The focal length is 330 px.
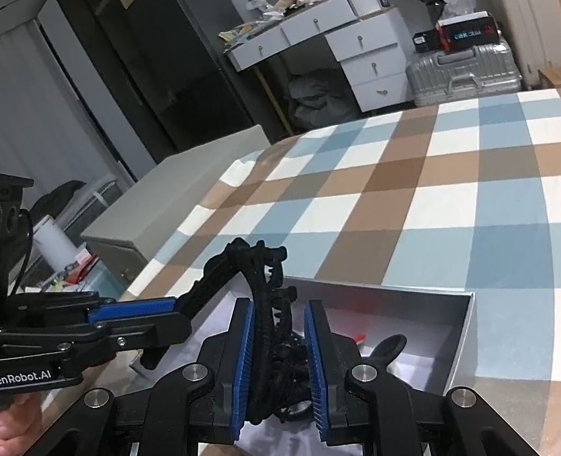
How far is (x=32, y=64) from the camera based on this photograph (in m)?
2.32

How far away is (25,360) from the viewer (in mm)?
97

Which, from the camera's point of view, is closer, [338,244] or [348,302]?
[348,302]

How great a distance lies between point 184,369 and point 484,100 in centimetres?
49.5

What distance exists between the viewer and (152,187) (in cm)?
69.0

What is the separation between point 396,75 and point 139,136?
226.9 centimetres

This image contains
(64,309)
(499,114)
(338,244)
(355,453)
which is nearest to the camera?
(355,453)

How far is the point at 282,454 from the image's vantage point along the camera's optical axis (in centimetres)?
15.8

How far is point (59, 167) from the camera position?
8.909 ft

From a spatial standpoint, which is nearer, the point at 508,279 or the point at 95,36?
the point at 508,279

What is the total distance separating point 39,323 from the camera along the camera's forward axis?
6.20 inches

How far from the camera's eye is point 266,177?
52.1cm

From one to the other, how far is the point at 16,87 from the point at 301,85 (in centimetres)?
288.5

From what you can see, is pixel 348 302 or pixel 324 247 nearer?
pixel 348 302

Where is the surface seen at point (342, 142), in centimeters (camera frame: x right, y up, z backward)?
(9.6, 13.4, -49.3)

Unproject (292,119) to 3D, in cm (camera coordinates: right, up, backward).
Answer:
(7.4, 68.7, -200.8)

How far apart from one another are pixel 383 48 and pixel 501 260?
58.58 inches

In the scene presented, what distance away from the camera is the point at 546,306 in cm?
14.4

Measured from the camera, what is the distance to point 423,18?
1425 mm

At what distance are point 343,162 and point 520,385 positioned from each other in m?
0.36

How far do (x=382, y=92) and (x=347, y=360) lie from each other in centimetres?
167.3

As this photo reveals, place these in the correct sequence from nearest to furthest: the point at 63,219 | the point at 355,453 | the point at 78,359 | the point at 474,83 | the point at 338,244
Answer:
1. the point at 78,359
2. the point at 355,453
3. the point at 338,244
4. the point at 474,83
5. the point at 63,219

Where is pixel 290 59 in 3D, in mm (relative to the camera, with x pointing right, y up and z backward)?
(65, 1148, -2031)
